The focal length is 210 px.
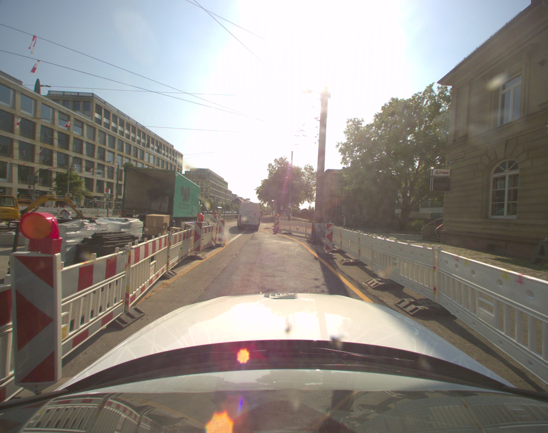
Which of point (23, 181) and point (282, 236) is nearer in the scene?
point (282, 236)

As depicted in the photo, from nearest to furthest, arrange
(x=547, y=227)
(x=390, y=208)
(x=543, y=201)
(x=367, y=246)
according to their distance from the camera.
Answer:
1. (x=367, y=246)
2. (x=547, y=227)
3. (x=543, y=201)
4. (x=390, y=208)

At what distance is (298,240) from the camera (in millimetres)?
12448

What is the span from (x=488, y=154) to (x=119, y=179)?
220 ft

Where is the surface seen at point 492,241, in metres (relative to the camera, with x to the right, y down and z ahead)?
(10.24, 1.26, 9.80)

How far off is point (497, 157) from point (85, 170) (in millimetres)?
61546

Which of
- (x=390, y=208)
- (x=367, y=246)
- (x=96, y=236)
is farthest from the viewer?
(x=390, y=208)

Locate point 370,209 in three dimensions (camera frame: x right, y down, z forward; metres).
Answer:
(17.89, -1.04, 39.79)

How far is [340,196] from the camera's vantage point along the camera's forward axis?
130ft

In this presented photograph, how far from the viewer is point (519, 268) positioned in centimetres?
680

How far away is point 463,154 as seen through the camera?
11.6m

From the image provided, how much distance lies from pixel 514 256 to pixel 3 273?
55.7 feet

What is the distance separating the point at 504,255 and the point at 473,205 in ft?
9.26

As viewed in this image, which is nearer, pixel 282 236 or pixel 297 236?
pixel 282 236

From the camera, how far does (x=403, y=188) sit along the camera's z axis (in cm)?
3439

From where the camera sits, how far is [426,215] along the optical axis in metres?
40.6

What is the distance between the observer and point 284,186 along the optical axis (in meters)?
54.8

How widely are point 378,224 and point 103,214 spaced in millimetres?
45068

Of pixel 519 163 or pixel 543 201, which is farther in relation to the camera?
pixel 519 163

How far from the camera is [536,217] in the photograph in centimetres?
819

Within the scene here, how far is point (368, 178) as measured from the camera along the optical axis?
107ft

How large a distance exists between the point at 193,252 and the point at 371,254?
585 cm

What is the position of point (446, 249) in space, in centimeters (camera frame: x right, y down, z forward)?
(871, 174, 1057)
